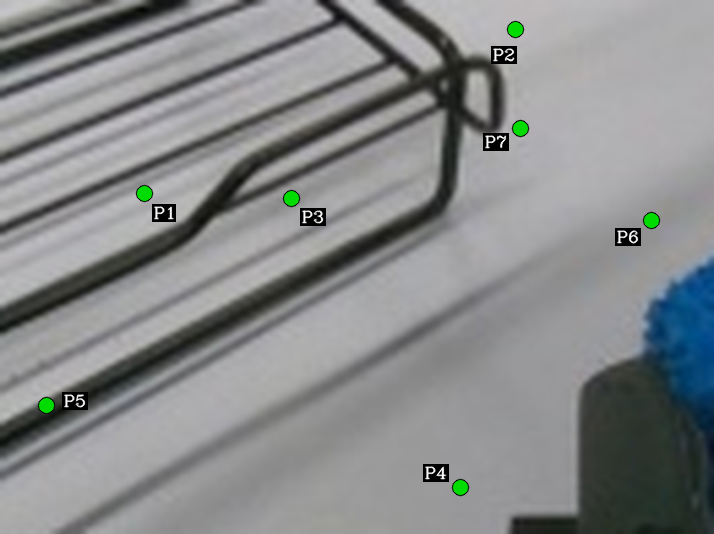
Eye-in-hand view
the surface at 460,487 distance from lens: 226 millimeters
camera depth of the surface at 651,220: 279 millimeters
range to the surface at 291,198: 284 millimeters
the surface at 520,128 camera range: 304 millimeters
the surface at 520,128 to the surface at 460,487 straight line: 113 millimeters
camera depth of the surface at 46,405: 239 millimeters
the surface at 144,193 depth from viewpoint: 286 millimeters
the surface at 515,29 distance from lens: 335 millimeters
